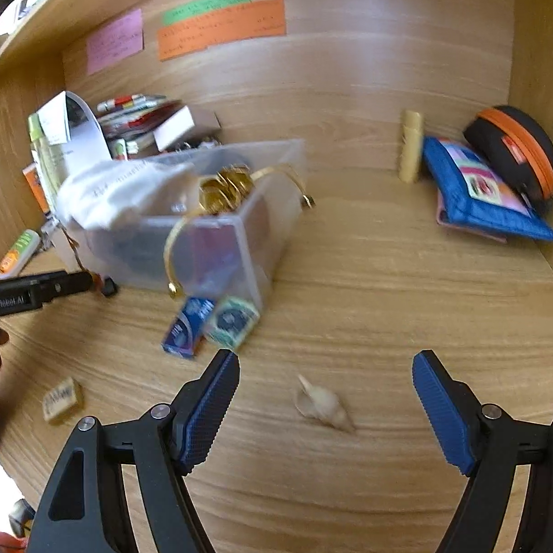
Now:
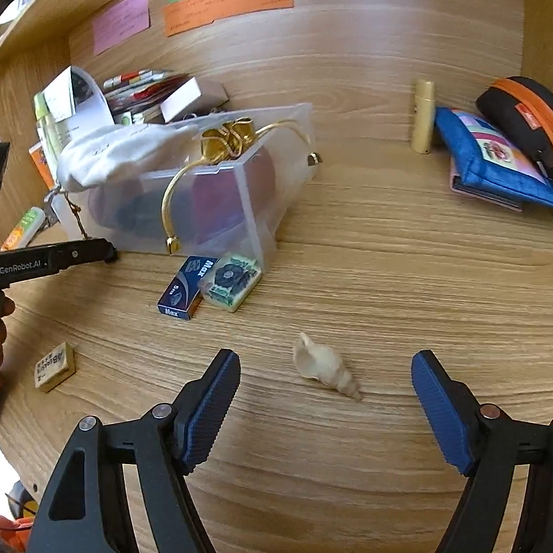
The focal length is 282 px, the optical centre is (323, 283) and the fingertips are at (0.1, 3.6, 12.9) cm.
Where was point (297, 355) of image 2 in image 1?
[297, 396]
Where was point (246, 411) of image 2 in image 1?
[253, 445]
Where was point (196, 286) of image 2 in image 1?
[198, 327]
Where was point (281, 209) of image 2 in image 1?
[276, 250]
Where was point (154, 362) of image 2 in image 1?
[163, 400]
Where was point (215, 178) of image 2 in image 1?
[215, 230]
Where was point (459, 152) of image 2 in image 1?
[446, 188]
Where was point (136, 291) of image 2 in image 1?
[139, 328]
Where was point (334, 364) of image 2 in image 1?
[330, 402]
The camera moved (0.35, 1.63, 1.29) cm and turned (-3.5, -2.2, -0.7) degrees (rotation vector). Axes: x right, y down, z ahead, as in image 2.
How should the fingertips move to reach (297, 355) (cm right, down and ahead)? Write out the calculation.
Match in image 1: (297, 396)
Lens distortion: too large to triangulate
Estimated depth ~ 13.4 cm
Right of the camera = (x - centre x) * depth / focal length = (297 - 323) * 13.4 / 282 = -1.2 cm
Down from the camera = (y - centre y) * depth / focal length = (355 - 283) * 13.4 / 282 = 3.4 cm
Offset = (right, down, depth) - fingertips = (-1.2, 3.4, 13.4) - (0.1, 3.6, 12.9) = (-1.3, -0.2, 0.5) cm
Would closing now pinch that exact spot? yes
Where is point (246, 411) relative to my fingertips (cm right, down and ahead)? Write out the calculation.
Match in image 1: (253, 445)
Lens distortion: too large to triangulate
Estimated depth ~ 12.0 cm
Right of the camera ~ -3.6 cm
Down from the camera ~ 6.0 cm
Offset = (right, down, depth) - fingertips = (-3.6, 6.0, 12.0) - (0.1, 3.6, 12.9) = (-3.7, 2.4, -0.9) cm
Would closing now pinch that exact spot? no
